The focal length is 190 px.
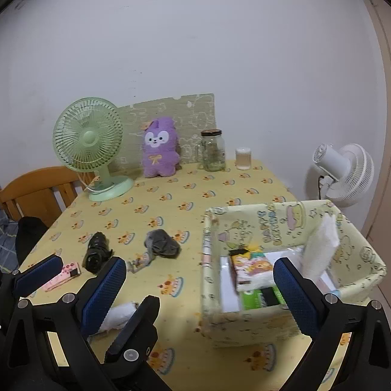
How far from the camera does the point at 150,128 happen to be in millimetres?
642

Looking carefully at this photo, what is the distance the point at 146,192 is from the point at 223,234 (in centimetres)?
35.9

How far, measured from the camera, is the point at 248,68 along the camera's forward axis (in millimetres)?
579

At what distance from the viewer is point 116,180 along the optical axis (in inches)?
24.94

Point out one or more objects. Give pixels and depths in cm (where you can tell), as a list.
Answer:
- glass jar (212, 150)
- purple plush toy (160, 149): 62.1 cm
- yellow fabric basket (360, 280)
- pink packet (62, 275)
- white fan (342, 175): 56.7 cm
- grey sock (163, 244): 28.2 cm

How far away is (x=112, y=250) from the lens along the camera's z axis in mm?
323

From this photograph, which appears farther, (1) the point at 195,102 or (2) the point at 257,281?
(1) the point at 195,102

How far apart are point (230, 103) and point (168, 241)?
1.928 ft

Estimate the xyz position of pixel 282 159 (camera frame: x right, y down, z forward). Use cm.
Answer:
(38.6, -16.7, 74.8)

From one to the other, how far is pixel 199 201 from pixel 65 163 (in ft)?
1.304

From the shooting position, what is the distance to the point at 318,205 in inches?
9.09

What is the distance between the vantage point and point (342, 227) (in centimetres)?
18.8

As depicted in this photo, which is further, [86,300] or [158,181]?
[158,181]

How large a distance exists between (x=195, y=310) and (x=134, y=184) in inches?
19.85

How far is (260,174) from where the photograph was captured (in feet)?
1.914

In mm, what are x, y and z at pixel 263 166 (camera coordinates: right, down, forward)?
(248, -109, 647)

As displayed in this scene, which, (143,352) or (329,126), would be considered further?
(329,126)

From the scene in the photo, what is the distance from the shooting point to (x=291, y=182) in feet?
2.617
